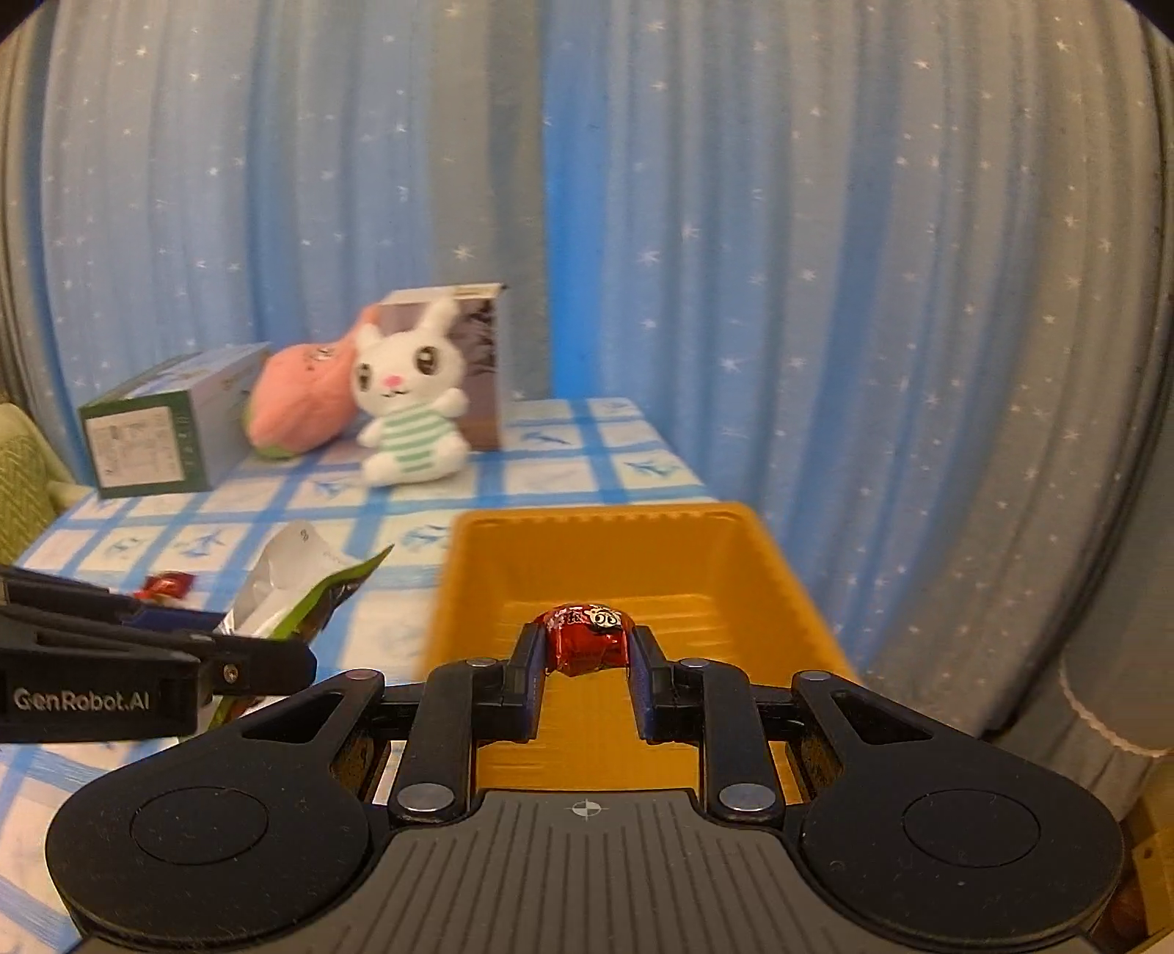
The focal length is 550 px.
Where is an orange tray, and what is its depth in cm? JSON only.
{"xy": [698, 574], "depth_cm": 40.9}
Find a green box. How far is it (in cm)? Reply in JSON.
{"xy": [169, 432], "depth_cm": 51.3}
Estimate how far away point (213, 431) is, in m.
0.560
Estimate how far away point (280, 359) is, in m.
0.614
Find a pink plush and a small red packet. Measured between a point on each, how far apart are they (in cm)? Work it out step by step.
Pink plush: pixel (299, 405), depth ≈ 58.7 cm
Small red packet: pixel (585, 634), depth ≈ 13.9 cm
Gap in the image plane ≈ 37.3 cm
Depth gap = 58.7 - 13.9 = 44.8 cm
Straight-line distance = sqrt(gap in the image plane^2 + depth gap^2) = sqrt(37.3^2 + 44.8^2) = 58.3 cm
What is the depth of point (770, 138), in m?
0.620
